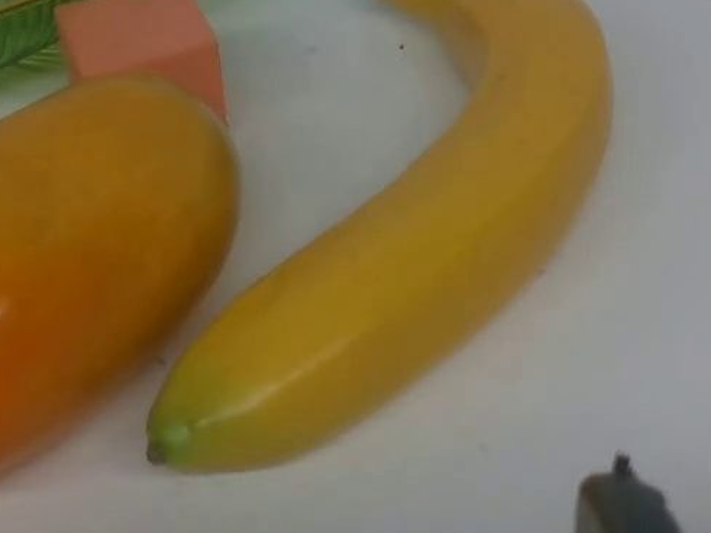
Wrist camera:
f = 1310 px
Looking through the camera, pixel (306,432) is about 261 mm away.
Measured from the camera, pixel (565,245) is 317 mm away.
Along the camera's viewing axis, pixel (537,149) is 302 mm out.
From the lens, pixel (74,294) is about 247 mm away.
In terms of distance to the camera, between pixel (22,455) and pixel (474,39) the larger belongs to pixel (474,39).
The range from the camera to pixel (173,277) is 268 mm.
